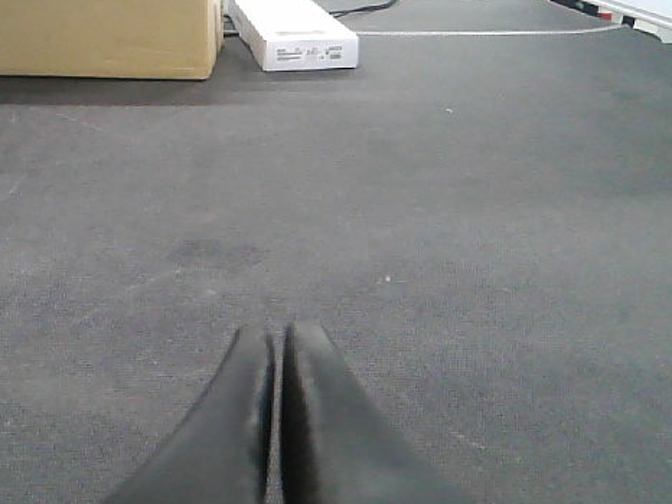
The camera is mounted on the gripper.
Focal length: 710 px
Checking: how far is the surface at <294, 72> from my camera right now?
101 centimeters
Estimate the distance that separates the surface at <260, 51> and the surface at <392, 470>.
101 centimeters
What's the distance between the surface at <248, 307> and the surface at <496, 126>?
47 centimeters
Quick one: depth of the surface at <439, 28>?
135 centimeters
hey which is further back, the surface at <496, 126> or the surface at <392, 470>
the surface at <496, 126>
